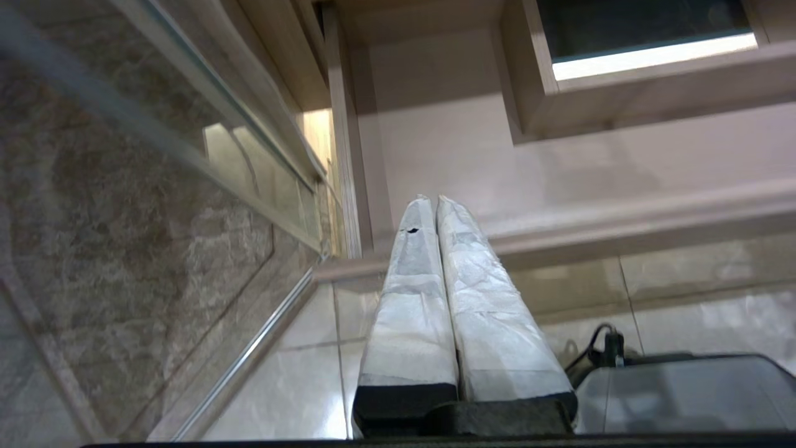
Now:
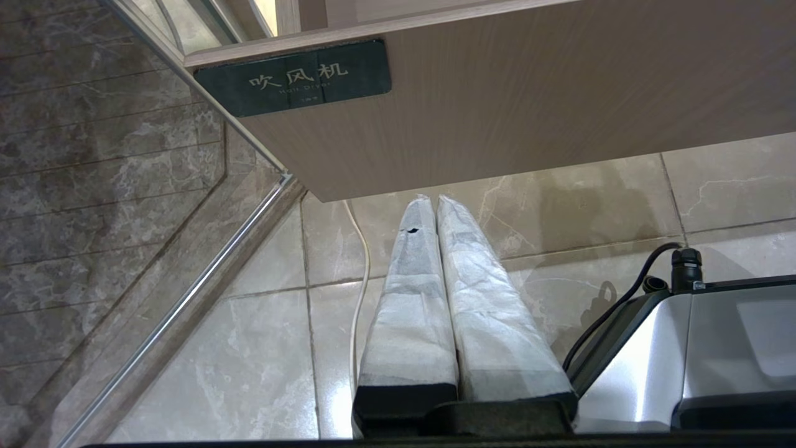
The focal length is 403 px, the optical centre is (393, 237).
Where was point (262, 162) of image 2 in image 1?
[303, 244]
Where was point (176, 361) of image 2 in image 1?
[236, 402]
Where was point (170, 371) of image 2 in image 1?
[231, 409]
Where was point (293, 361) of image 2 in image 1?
[328, 402]
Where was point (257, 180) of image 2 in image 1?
[300, 259]
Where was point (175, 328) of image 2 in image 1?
[237, 377]
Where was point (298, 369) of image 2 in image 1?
[332, 407]
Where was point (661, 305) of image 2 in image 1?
[593, 377]
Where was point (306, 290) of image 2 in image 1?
[337, 345]
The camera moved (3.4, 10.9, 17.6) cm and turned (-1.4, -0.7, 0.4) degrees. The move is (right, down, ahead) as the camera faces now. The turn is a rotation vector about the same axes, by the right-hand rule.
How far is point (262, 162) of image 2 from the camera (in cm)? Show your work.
In image 1: (303, 244)
Lens distortion: small
Corrected for the turn = (303, 244) rotated by (1.4, 0.7, -0.4) degrees = (308, 235)
Parallax in y = 235 - 162 = 73 px
Pixels from centre = 235 - 237 = -2 px
Depth = (focal length · move down - pixels from centre · move ahead) / parallax = (403 · 10.9 - (-2) · 17.6) / 73 = (4392.7 - (-35.2)) / 73 = 4427.9 / 73 = 60.7 cm
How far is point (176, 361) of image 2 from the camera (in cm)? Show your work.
In image 1: (236, 402)
Lens distortion: small
Corrected for the turn = (236, 402) rotated by (1.4, 0.7, -0.4) degrees = (244, 391)
Parallax in x = 244 - 176 = 68 px
Pixels from centre = 244 - 393 = -149 px
Depth = (focal length · move right - pixels from centre · move ahead) / parallax = (403 · 3.4 - (-149) · 17.6) / 68 = (1370.2 - (-2622.4)) / 68 = 3992.6 / 68 = 58.7 cm
